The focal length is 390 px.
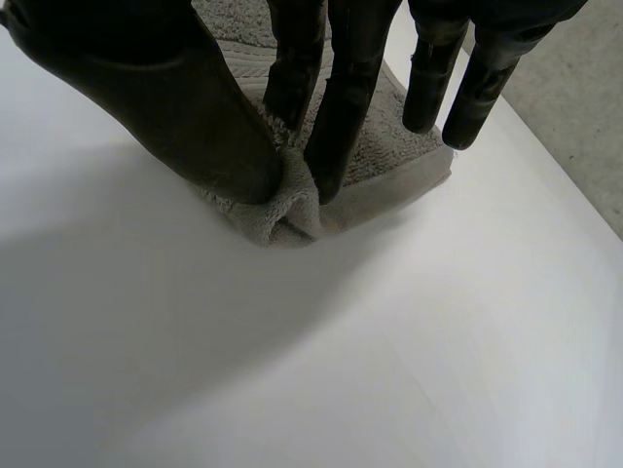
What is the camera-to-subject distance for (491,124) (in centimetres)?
47.8

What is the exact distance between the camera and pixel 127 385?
16.6 centimetres

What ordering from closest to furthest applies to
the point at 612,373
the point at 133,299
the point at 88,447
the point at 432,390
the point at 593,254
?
1. the point at 88,447
2. the point at 133,299
3. the point at 432,390
4. the point at 612,373
5. the point at 593,254

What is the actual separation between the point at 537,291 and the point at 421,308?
14.9cm

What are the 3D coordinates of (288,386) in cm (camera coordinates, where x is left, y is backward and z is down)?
(1.0, -19.7, 8.0)

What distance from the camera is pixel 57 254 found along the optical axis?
17.5 centimetres

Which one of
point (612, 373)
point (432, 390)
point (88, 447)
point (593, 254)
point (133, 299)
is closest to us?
point (88, 447)

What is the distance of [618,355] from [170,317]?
403mm

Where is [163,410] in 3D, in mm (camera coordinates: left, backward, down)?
(64, -168, 79)

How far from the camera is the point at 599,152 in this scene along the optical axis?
0.524 m

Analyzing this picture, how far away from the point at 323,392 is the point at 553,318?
0.241 m

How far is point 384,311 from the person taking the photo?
24.4 cm

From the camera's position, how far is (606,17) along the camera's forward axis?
1.595 ft

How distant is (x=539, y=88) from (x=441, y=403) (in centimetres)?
50.9

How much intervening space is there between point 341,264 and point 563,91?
492 mm

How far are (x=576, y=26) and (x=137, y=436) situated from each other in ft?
2.158

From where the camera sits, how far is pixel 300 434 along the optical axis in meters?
0.189

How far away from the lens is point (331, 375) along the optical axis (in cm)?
21.0

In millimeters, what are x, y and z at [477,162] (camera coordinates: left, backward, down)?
(-174, -394, -70)

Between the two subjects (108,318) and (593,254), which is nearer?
(108,318)

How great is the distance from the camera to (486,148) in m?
0.425

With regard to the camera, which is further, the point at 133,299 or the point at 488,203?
the point at 488,203

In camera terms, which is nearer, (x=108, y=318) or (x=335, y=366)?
(x=108, y=318)
